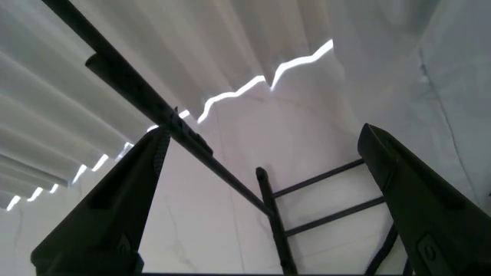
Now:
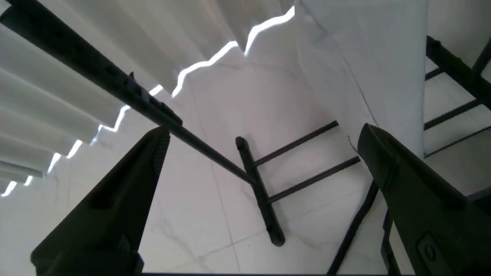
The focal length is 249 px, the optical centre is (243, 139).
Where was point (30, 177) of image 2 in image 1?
[56, 185]
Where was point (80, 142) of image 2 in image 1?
[106, 157]
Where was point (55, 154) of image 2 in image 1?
[82, 166]
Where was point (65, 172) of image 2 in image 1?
[89, 184]
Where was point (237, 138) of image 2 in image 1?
[257, 168]
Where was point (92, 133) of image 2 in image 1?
[118, 149]
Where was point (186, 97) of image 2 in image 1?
[211, 124]
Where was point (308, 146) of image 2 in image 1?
[327, 183]
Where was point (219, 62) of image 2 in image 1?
[246, 94]
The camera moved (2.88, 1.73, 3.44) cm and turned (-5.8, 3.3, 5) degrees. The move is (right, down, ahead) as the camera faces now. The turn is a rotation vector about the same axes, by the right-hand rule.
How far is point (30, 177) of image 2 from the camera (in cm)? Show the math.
Same point in image 1: (56, 185)
Lens distortion: small
With the camera's turn undone = (56, 185) rotated by (5.8, -3.3, -5) degrees = (40, 178)
Disparity in x = 40 - 30 = 10 px
Pixels from centre = 40 - 243 = -203 px
Depth = (focal length · move right - pixels from centre · move ahead) / disparity = (249 · 2.88 - (-203) · 3.44) / 10 = (717.12 - (-698.32)) / 10 = 1415.44 / 10 = 141.5 cm
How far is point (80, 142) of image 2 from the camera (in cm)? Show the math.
Same point in image 1: (106, 157)
Lens distortion: small
With the camera's turn undone = (106, 157) rotated by (5.8, -3.3, -5) degrees = (88, 145)
Disparity in x = 88 - 80 = 8 px, too small to triangulate
Estimated depth ≈ 134.2 cm
